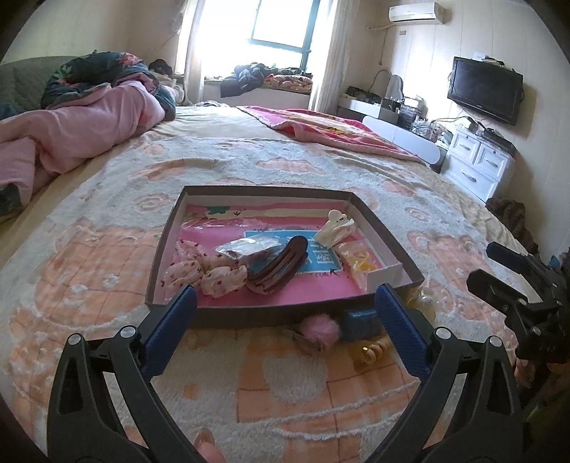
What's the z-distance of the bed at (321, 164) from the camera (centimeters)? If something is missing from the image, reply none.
61.0
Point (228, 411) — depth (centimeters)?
11.9
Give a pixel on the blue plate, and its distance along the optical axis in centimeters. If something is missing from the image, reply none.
none
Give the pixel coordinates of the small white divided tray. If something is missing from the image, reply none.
none
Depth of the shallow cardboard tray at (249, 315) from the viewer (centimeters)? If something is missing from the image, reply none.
17.6
